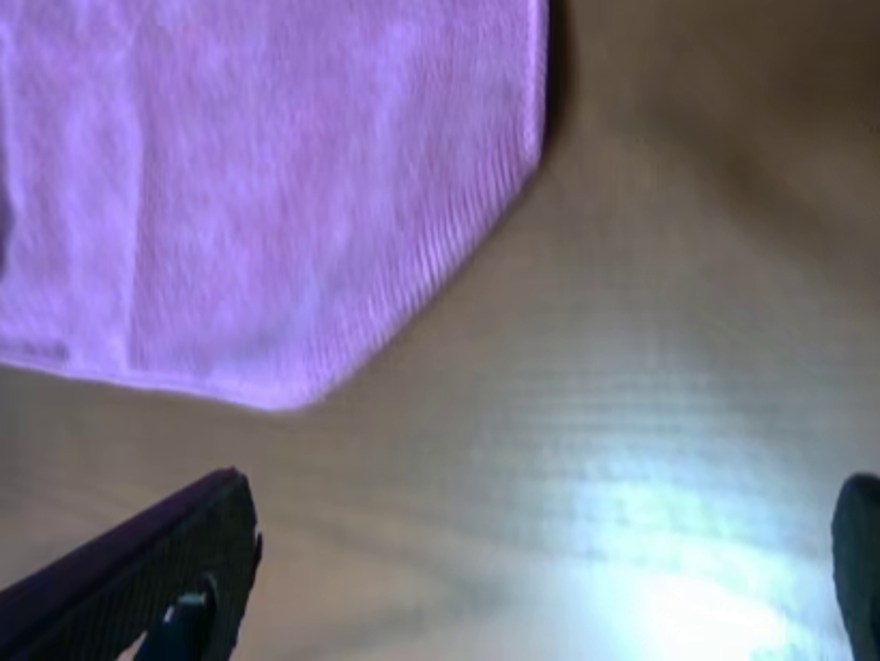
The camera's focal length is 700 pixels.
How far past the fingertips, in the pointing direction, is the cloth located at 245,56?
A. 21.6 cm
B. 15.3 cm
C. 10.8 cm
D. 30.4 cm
B. 15.3 cm
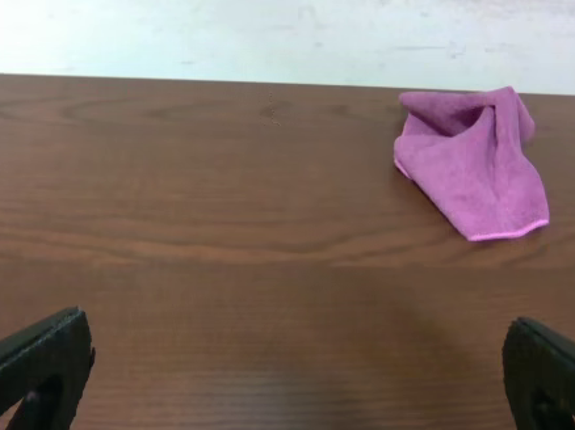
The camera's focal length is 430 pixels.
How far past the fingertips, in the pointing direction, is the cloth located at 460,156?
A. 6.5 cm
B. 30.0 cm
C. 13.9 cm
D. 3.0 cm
B. 30.0 cm
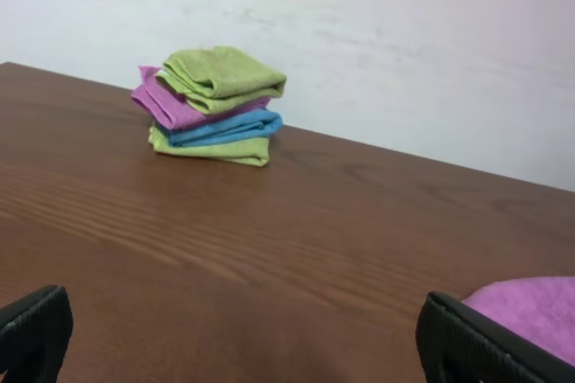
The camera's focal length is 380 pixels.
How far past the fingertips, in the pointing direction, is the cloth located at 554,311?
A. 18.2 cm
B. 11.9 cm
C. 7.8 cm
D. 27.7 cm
A. 18.2 cm
